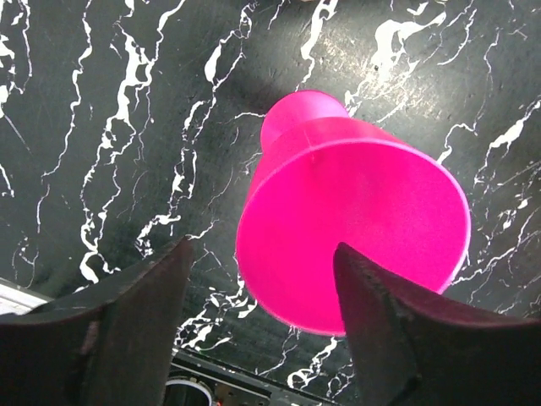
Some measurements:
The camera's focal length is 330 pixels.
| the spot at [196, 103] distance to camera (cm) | 25.7 |
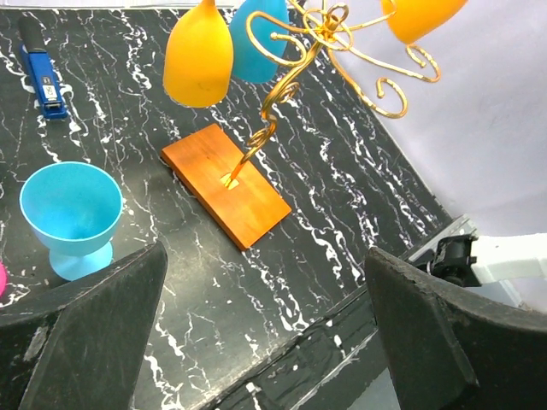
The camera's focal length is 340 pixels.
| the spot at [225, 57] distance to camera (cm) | 37.6 |
